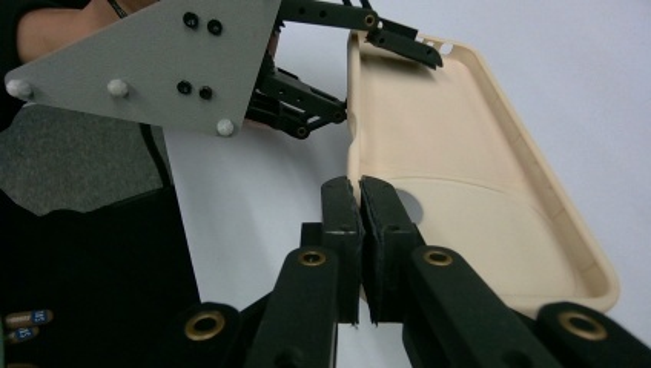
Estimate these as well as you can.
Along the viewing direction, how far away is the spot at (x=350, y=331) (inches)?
I'd estimate 7.2 inches.
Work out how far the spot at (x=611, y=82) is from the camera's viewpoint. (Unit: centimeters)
Roughly 28.6 centimeters from the viewpoint.
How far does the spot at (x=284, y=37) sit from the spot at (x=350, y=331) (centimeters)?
Just about 25.6 centimeters.
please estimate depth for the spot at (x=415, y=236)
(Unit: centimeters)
7.5 centimeters, roughly.
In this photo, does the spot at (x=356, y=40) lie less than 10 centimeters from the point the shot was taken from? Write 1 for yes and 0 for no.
0
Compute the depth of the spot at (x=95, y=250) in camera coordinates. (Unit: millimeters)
Approximately 293 millimeters.
